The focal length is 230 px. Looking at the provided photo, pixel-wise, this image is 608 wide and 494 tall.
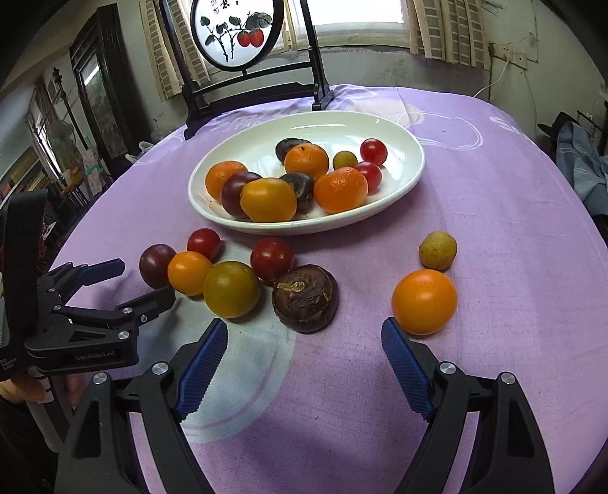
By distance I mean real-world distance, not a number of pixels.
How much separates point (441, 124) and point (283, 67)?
1.101 ft

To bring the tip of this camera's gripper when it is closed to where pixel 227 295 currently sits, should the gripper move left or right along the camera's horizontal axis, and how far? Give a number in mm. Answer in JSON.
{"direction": "left", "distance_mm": 48}

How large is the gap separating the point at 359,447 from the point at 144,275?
7.92 inches

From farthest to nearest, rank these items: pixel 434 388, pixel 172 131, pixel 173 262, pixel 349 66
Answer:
pixel 172 131 > pixel 349 66 > pixel 173 262 > pixel 434 388

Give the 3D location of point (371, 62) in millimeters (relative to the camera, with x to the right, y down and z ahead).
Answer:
(291, -859, 726)

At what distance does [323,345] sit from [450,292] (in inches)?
3.11

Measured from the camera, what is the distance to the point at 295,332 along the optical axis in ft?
0.47

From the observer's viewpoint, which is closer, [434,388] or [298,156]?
[434,388]

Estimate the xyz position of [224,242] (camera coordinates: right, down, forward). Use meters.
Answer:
(-0.074, -0.015, 0.205)

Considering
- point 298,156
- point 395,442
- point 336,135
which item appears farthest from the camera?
point 336,135

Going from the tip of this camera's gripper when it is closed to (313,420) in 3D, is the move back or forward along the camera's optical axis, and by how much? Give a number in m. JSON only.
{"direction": "back", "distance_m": 0.025}

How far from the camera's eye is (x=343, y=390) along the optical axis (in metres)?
0.11

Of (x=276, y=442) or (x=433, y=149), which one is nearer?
(x=276, y=442)

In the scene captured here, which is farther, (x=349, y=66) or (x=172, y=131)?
(x=172, y=131)

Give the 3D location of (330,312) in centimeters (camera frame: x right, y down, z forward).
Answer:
(1.5, 3.2, 13.4)

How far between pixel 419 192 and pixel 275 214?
14.2 centimetres

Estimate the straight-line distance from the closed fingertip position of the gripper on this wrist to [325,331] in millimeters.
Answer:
17

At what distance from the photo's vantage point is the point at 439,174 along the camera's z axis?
211 mm

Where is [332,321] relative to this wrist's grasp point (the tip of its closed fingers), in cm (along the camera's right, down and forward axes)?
(1.6, 0.2, 1.2)

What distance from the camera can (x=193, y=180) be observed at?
0.23m

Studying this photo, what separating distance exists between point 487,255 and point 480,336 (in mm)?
69

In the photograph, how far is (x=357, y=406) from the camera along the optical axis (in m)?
0.11

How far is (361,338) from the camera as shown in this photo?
13.0cm

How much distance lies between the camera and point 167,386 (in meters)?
0.06

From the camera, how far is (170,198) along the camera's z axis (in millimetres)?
284

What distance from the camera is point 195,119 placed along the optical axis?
0.49 metres

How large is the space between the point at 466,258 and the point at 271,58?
1.19 meters
